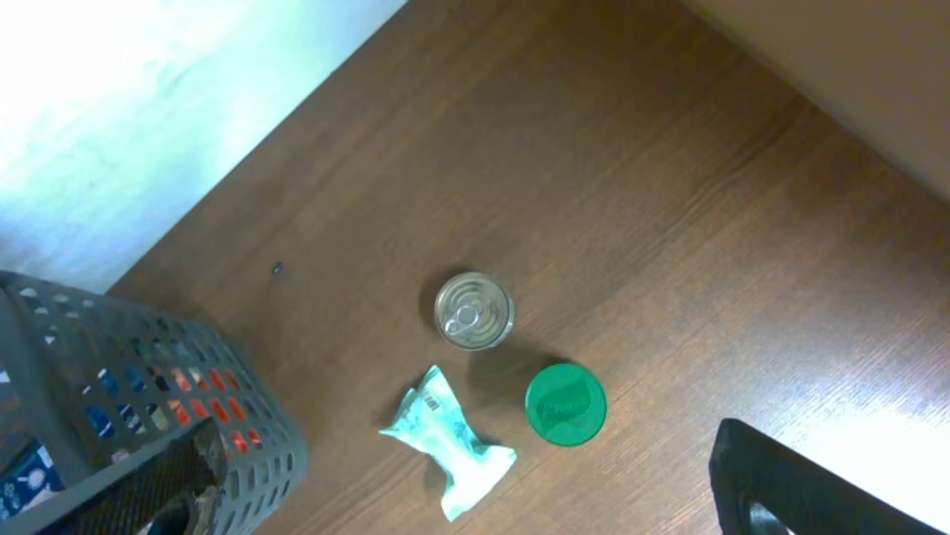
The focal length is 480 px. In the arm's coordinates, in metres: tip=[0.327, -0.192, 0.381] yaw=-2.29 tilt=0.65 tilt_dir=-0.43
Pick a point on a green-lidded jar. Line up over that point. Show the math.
Green-lidded jar: at (566, 400)
Spot straight below the gripper: (551, 380)
Error right in the image ≈ 0.011 m
Error up in the image ≈ -0.016 m
Image right, in the arm's axes = (cos(yaw), sin(yaw)) = (cos(-2.29), sin(-2.29)) = (-0.659, -0.752)
Image up, in the arm's axes = (-sin(yaw), cos(yaw)) = (0.752, -0.659)
Move = error right × image right + error up × image up = 0.011 × (-0.659, -0.752) + (-0.016) × (0.752, -0.659) = (-0.019, 0.002) m
Target = tip + move = (0.327, -0.192) + (-0.019, 0.002) = (0.308, -0.190) m
Distance to move = √((-0.019)² + 0.002²) = 0.019 m
Lined up to begin with (within 0.02 m)? 0.019 < 0.02, so yes
